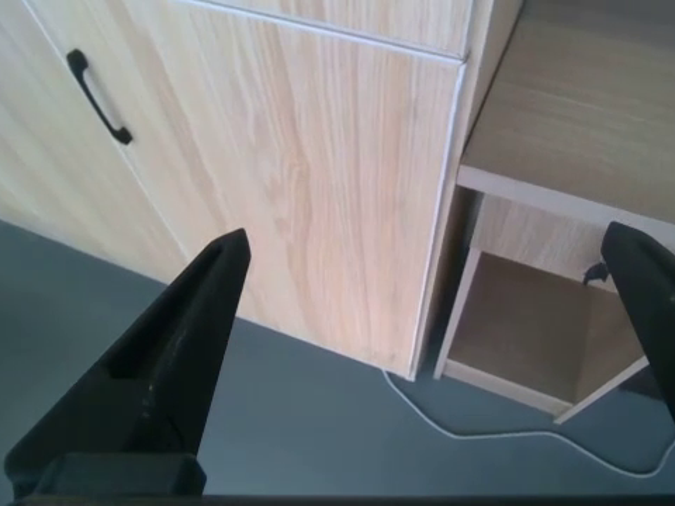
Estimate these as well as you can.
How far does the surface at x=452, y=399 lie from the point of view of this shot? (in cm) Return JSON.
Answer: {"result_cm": 96.2}
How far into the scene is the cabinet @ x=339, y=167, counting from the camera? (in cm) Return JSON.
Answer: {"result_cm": 47.4}
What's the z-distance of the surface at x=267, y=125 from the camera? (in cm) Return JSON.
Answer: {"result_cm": 47.1}
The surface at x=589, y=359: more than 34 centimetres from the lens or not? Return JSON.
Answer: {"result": true}
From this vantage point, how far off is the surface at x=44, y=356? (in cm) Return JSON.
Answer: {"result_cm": 121.0}
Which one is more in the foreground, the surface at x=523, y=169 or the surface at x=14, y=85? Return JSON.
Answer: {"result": "surface at x=523, y=169"}
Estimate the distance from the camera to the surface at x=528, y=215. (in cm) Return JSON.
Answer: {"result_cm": 44.4}
